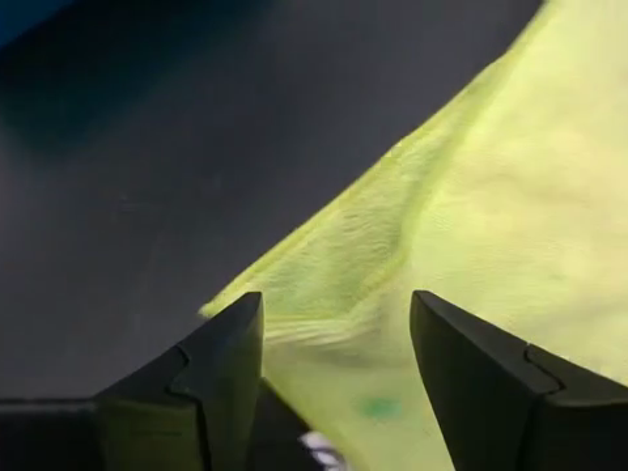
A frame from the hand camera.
[INFO] camera depth of the spot at [385, 420]: 14.2cm
[INFO] direct distance the spot at [373, 83]–the spot at [535, 238]: 10.2cm
[INFO] the spot at [349, 191] distance from viewpoint: 17.7cm
[INFO] farther object (the spot at [476, 310] | the spot at [373, 83]): the spot at [373, 83]
[INFO] lens-to-spot at [535, 238] distance: 17.3cm
